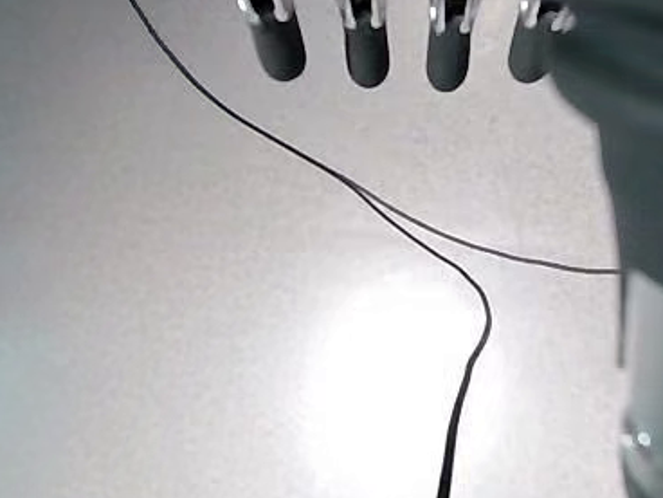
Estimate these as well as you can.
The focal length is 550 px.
> Tell me the distance between the camera and the surface at (480,450).
56.6 centimetres
> Tell me the distance between the camera and the surface at (253,396).
68.6 centimetres
> Tell me the distance between the camera and the surface at (222,334).
71.9 centimetres
> Tell me the distance between the camera and the surface at (184,143).
79.7 centimetres
> Tell me the distance between the camera and the surface at (337,235).
67.9 centimetres
> Tell me the distance between the camera and the surface at (400,488).
59.2 centimetres
> Is it more than 70 centimetres from the camera to the surface at (152,69)? (Y/N)
Y
